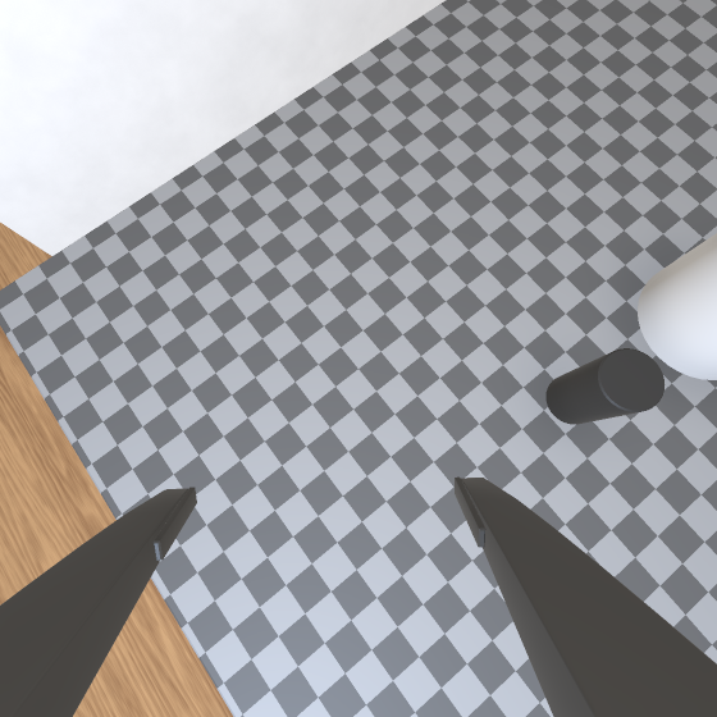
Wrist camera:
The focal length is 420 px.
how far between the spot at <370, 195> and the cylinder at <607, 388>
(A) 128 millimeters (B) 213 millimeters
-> B
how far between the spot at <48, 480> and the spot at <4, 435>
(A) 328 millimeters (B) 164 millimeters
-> B
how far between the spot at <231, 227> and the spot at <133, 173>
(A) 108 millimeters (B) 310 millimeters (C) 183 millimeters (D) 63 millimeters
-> B
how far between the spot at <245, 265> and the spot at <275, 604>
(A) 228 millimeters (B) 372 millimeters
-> A
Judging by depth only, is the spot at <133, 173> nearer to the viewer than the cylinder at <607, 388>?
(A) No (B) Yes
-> A
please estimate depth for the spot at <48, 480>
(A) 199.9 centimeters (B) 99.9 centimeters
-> B
